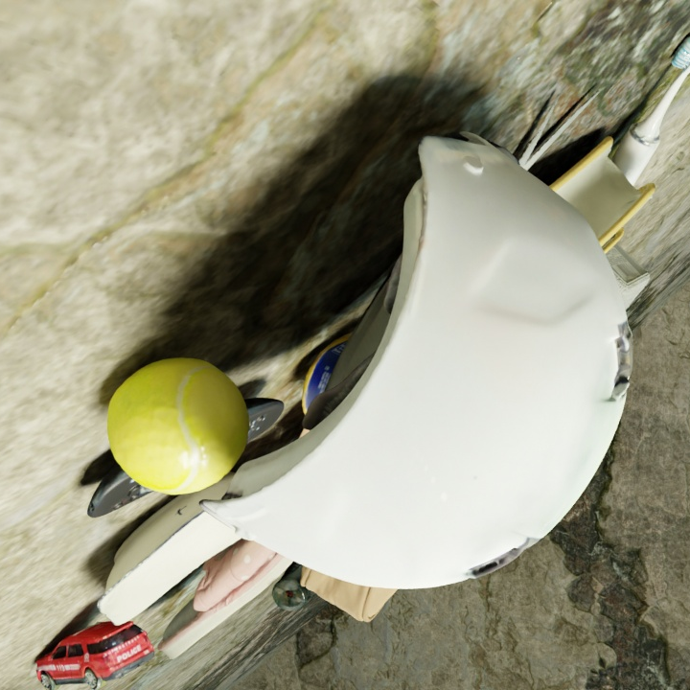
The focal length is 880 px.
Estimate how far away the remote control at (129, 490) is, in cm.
52.7
